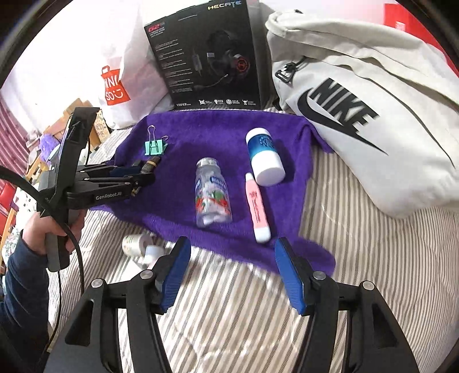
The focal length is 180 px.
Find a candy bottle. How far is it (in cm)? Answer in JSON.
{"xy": [212, 192], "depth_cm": 18.4}
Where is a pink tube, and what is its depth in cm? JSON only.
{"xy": [257, 208], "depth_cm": 18.9}
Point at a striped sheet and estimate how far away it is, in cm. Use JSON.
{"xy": [344, 229], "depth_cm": 17.1}
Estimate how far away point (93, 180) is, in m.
0.164
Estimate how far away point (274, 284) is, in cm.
15.6
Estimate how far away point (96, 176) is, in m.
0.202
